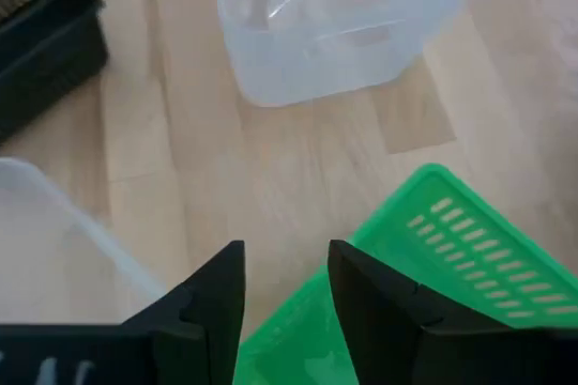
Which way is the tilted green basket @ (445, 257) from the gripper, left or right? From what I can see, right.
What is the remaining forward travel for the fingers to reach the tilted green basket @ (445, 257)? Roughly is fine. Looks like 7 centimeters.
